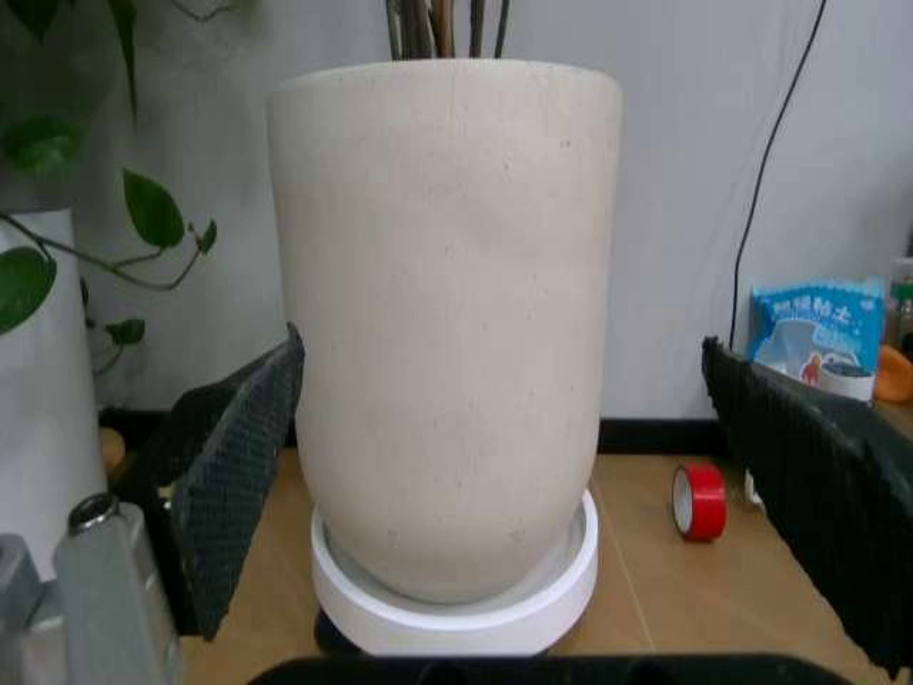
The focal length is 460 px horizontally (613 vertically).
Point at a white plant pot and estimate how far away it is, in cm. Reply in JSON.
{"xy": [52, 470], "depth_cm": 67.8}
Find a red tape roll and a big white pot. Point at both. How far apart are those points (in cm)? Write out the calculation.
Red tape roll: at (699, 488), depth ≈ 74.1 cm
Big white pot: at (445, 186), depth ≈ 39.1 cm
Gap across the image ≈ 49.2 cm
Depth gap = 74.1 - 39.1 = 35.0 cm
Total distance = √(gap across the image² + depth gap²) = √(49.2² + 35.0²) = 60.4 cm
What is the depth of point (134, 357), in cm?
104.5
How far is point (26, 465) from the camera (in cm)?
64.4
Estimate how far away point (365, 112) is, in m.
0.389
